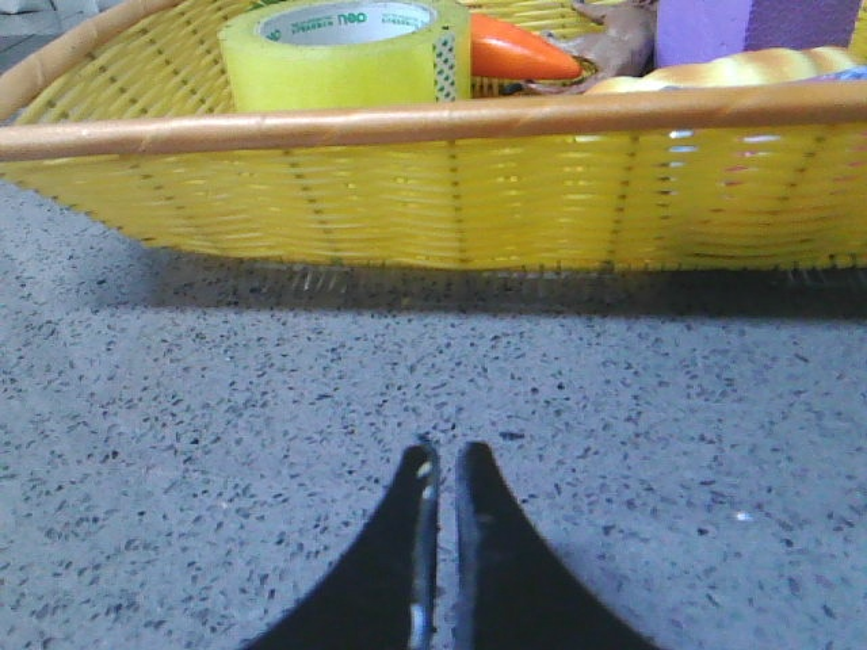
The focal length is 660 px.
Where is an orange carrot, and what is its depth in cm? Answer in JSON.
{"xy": [522, 52], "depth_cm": 33.0}
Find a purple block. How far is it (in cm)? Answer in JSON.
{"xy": [745, 25], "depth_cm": 27.5}
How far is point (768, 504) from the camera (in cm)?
15.4
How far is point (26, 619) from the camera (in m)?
0.14
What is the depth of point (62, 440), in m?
0.18
